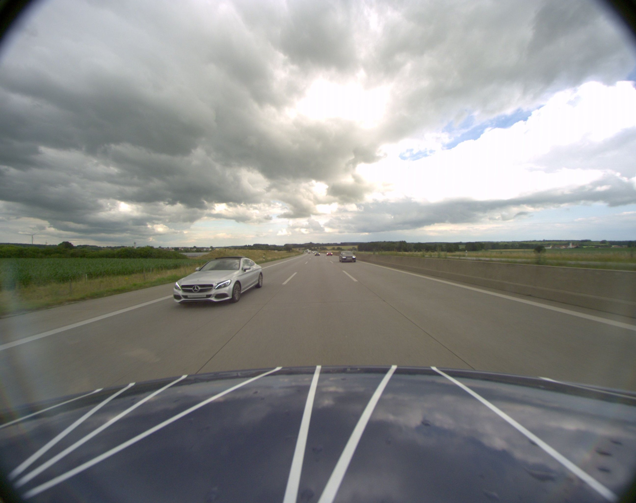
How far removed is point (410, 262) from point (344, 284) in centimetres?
693

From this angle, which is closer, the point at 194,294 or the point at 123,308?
the point at 194,294

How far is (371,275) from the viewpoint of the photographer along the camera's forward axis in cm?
1410

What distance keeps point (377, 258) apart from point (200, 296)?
20150mm

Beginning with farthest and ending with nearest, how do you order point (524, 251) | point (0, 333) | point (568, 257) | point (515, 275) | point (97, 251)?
point (97, 251), point (524, 251), point (568, 257), point (515, 275), point (0, 333)

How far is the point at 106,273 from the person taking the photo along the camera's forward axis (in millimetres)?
24935

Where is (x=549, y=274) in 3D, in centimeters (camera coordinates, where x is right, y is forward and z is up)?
(633, 614, -56)

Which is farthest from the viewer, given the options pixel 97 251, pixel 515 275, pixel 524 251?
pixel 97 251

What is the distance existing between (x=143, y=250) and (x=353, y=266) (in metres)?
67.4

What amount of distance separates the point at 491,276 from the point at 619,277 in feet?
10.6

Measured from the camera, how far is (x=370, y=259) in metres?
27.4

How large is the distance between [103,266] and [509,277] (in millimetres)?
43226

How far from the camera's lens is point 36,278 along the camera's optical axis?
18.7m

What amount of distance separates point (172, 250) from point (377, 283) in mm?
76075

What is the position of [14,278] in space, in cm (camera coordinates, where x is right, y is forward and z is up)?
(-2389, 1752, -194)

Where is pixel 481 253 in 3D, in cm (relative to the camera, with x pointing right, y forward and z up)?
(2876, 3965, 15)

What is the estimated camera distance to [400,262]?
17.3m

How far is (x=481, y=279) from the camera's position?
8658mm

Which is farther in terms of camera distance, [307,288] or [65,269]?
[65,269]

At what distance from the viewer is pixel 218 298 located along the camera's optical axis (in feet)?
21.1

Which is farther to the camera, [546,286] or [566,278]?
[546,286]

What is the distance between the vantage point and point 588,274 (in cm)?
568

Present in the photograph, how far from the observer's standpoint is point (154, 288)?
1139 cm
